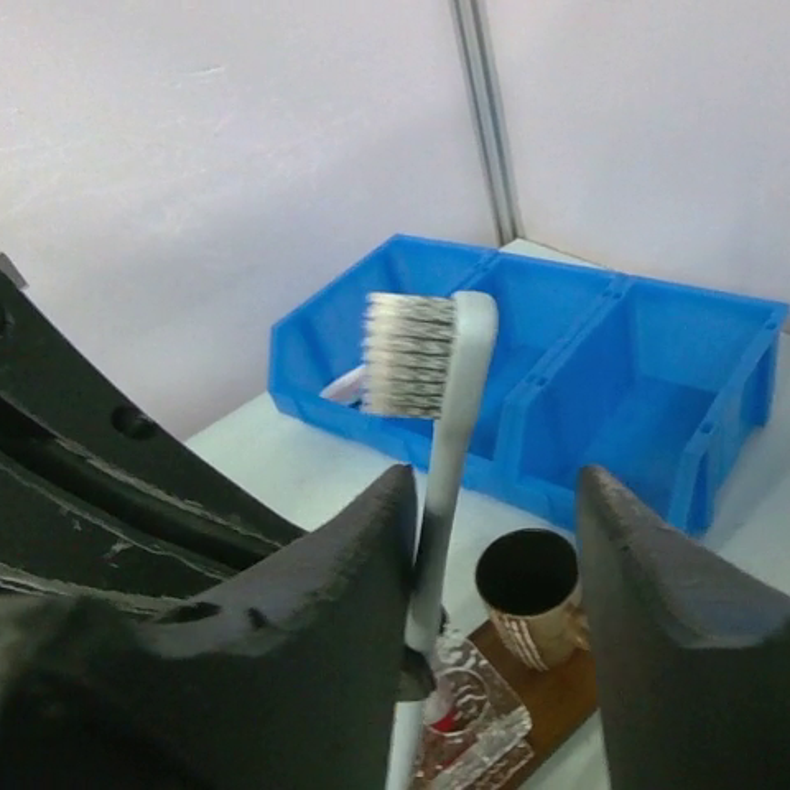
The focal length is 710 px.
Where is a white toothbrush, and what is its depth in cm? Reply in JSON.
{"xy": [430, 336], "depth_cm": 10.7}
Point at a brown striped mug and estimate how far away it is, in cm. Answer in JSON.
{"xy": [527, 566], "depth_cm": 46.8}
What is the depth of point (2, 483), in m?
0.125
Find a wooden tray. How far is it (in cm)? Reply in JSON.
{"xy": [555, 692], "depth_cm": 46.5}
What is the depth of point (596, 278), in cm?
71.2
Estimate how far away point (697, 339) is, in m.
0.681
